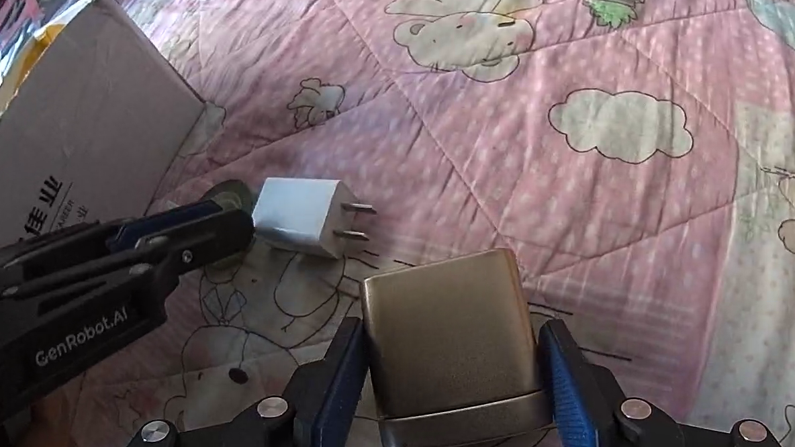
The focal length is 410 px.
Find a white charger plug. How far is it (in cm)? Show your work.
Location: (307, 216)
Opposite edges: (306, 252), (320, 179)
Size in pixels = √((320 − 306)² + (252 − 179)²) = 74 px
True size ≈ 3.2 cm
Depth = focal length × true size / size in pixels = 410 × 3.2 / 74 = 17.7 cm
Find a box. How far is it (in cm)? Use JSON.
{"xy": [113, 83], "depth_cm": 17.2}
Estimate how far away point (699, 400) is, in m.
0.12
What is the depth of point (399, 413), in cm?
10.3
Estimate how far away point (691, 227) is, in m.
0.15
